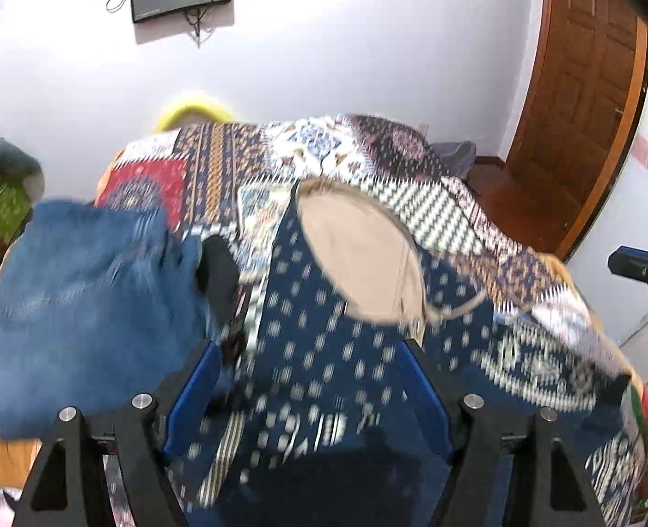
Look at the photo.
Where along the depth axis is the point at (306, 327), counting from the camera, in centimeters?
approx. 26.8 cm
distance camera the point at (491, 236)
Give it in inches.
approx. 19.4 in
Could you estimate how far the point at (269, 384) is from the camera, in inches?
approx. 8.9 in
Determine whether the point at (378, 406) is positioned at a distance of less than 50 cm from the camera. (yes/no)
yes
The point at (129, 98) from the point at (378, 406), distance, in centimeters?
approx. 136.2 cm
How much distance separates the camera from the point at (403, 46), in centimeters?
approx. 108.4 cm
